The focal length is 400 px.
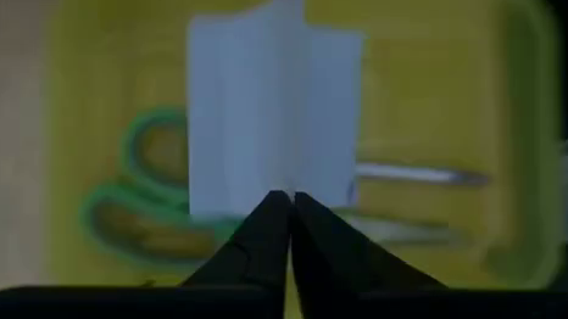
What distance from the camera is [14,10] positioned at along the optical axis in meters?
0.18

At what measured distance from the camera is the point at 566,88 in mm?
219

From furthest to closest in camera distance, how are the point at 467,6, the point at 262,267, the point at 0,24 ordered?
the point at 467,6 → the point at 0,24 → the point at 262,267

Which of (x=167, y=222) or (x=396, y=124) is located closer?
(x=167, y=222)

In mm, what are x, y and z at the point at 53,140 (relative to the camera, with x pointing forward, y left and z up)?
(183, 112, 9)

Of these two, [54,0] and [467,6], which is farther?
[467,6]

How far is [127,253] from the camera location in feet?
0.59

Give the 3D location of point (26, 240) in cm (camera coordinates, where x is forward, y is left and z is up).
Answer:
(18.3, 12.5, -3.9)

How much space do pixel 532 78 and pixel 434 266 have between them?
11.2 centimetres

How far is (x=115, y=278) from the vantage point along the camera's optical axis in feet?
0.61

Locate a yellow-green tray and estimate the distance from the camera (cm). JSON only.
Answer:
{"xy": [83, 105], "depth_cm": 18.5}

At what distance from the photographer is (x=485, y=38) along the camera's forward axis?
0.702 feet

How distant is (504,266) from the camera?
213 millimetres

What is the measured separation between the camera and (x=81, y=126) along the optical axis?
7.26 inches

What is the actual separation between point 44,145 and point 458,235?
0.21m

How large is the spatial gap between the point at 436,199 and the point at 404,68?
6.9 centimetres

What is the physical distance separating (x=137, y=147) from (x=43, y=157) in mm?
47

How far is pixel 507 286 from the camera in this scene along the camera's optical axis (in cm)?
20.8
